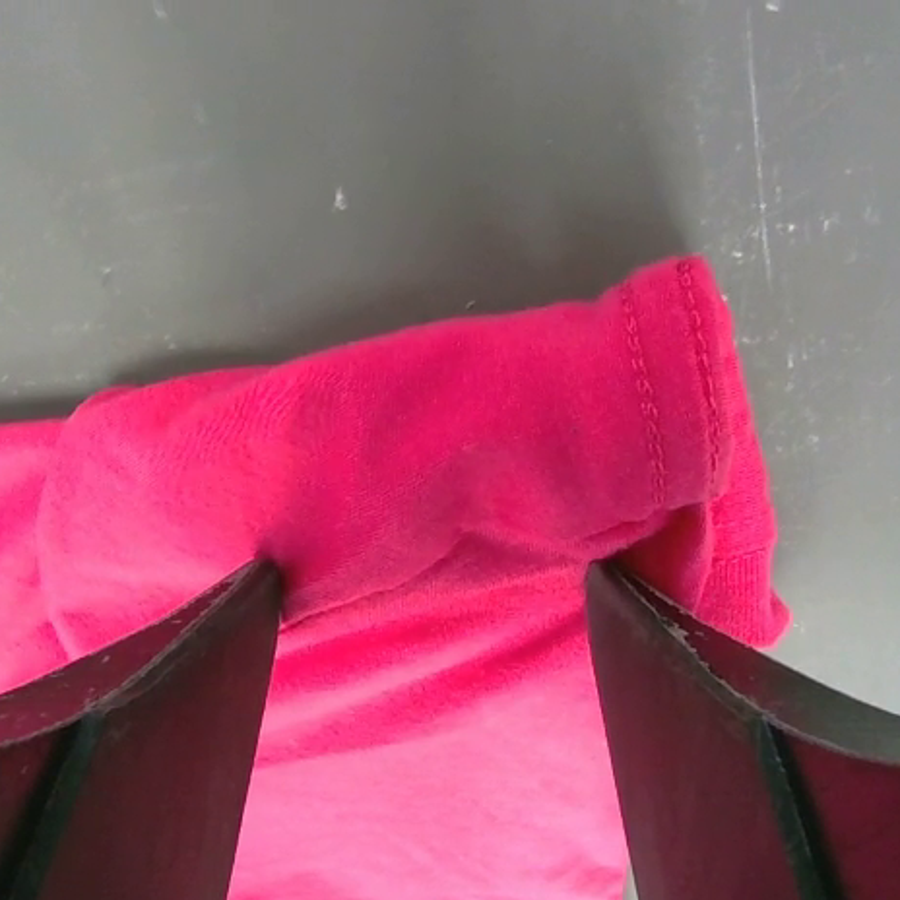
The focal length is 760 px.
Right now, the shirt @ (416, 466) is 3 centimeters from the gripper tips.
